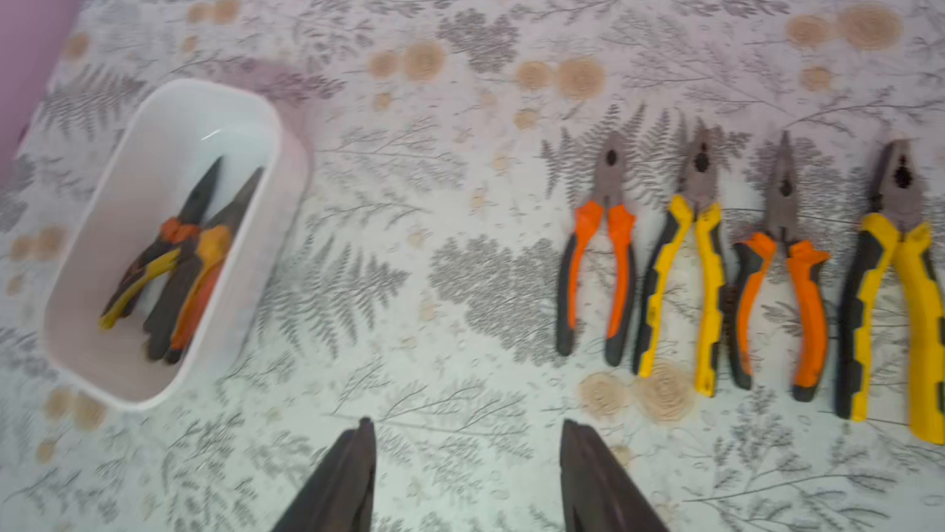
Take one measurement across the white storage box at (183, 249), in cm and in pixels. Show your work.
Physical size ≈ 16.5 cm
Opposite edges: (87, 211), (264, 282)
Size in the image = √((264 − 87)² + (282 − 211)²) = 191 px
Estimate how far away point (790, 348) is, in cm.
27.7
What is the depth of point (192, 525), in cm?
33.7
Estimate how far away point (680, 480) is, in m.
0.272
